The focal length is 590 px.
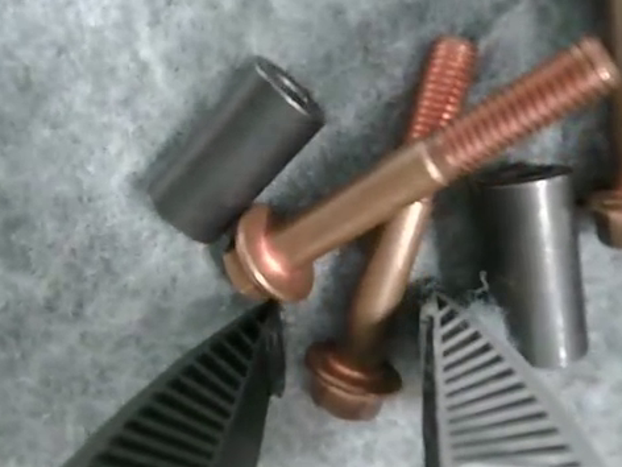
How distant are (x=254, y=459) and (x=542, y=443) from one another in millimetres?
51

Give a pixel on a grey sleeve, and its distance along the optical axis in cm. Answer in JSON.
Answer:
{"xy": [535, 261], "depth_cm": 9.7}

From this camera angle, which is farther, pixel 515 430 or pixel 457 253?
pixel 457 253

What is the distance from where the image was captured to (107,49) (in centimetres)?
11.8

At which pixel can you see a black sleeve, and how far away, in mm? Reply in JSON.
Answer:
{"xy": [236, 149], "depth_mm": 108}

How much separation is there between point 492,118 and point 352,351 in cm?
5.2

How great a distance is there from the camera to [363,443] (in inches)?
4.96

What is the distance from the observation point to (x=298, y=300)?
116mm

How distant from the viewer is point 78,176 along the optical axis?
4.91 inches

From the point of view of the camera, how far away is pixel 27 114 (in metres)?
0.124

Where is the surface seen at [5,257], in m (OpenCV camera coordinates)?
(-0.067, 0.005, 0.132)

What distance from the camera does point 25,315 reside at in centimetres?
13.5

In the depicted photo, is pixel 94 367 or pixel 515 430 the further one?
pixel 94 367

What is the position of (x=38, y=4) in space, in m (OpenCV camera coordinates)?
(-0.054, -0.045, 0.118)

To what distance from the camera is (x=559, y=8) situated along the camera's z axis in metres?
0.100

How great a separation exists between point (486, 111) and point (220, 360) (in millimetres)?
61

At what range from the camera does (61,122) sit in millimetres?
123

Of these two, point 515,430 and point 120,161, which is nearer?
point 515,430

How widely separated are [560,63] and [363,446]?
8.4 cm

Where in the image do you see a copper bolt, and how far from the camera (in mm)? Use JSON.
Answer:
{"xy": [382, 276], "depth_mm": 110}
